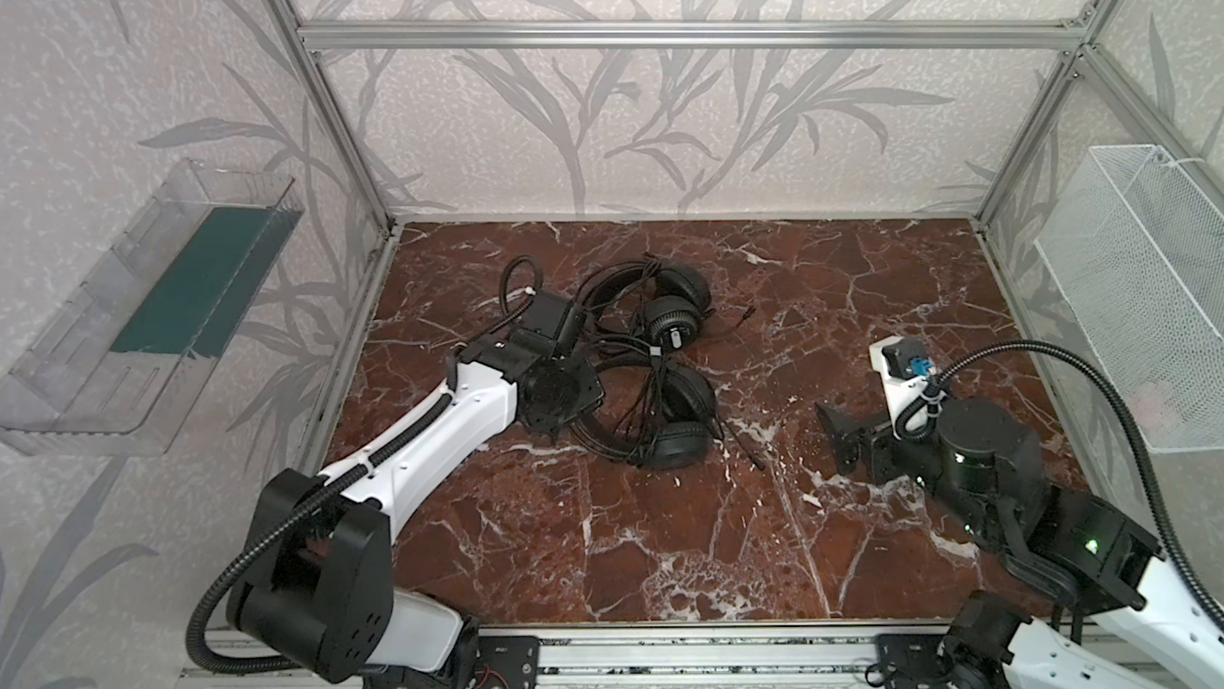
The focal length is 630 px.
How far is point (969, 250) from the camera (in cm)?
119.6
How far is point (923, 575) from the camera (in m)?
0.827
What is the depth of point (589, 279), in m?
1.108
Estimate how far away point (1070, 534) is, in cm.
48.6
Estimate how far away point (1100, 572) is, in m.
0.466
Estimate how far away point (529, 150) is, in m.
1.159
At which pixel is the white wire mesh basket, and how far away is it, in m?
(1205, 340), 0.641 m
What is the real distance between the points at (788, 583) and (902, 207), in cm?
77.8
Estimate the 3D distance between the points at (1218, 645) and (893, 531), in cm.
43.4
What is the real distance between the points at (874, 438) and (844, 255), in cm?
63.0
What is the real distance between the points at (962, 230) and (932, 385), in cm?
77.2
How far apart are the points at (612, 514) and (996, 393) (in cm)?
62.7
